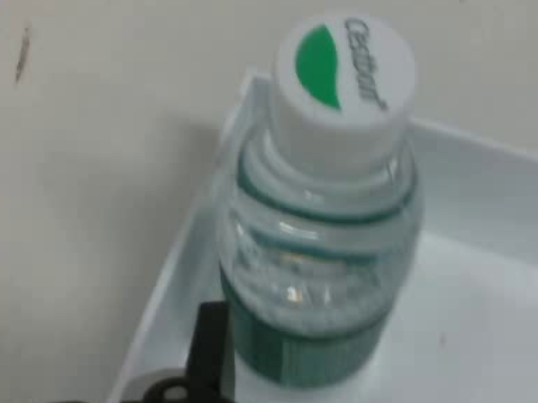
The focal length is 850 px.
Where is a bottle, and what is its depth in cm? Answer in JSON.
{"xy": [322, 198], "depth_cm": 21.1}
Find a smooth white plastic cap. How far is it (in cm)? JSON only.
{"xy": [343, 70], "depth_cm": 19.3}
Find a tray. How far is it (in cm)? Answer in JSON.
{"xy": [527, 236], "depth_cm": 35.4}
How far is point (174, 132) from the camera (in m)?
0.398
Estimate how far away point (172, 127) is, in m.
0.399
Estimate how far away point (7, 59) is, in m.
0.412
